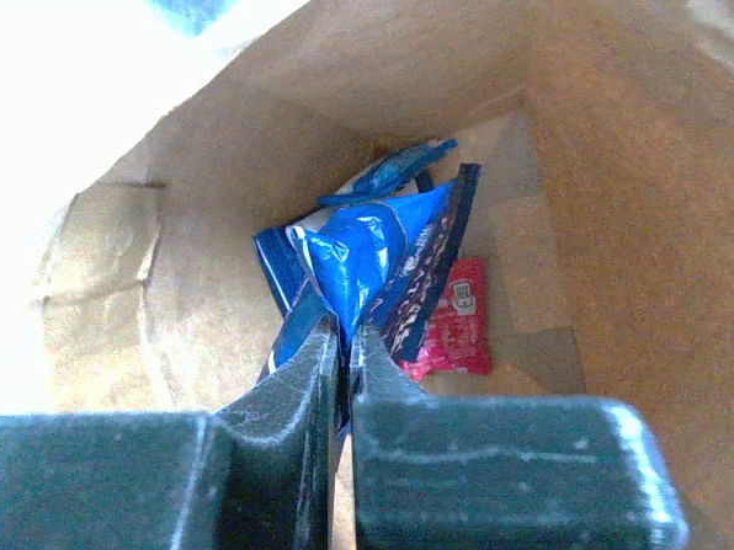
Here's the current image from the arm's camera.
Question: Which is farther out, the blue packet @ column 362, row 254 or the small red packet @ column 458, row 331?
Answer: small red packet

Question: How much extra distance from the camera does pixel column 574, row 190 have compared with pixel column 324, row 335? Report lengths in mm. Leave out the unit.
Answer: 203

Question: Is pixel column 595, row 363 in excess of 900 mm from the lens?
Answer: no

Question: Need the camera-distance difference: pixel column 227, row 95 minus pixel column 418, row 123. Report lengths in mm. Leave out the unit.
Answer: -140

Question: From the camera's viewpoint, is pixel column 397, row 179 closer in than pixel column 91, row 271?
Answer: no

